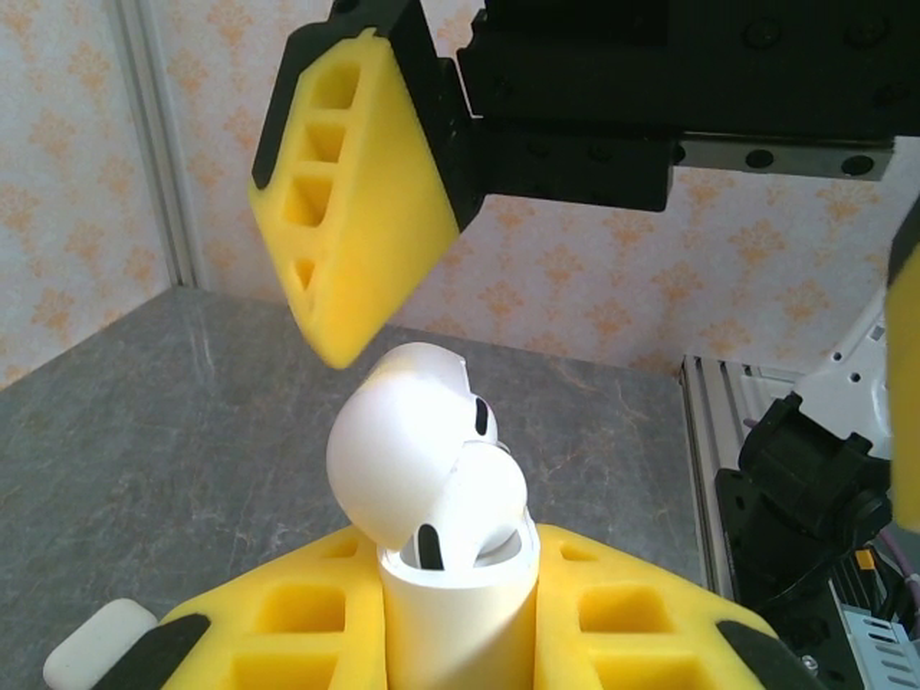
the white earbud at (480, 506) len:
0.7 in.
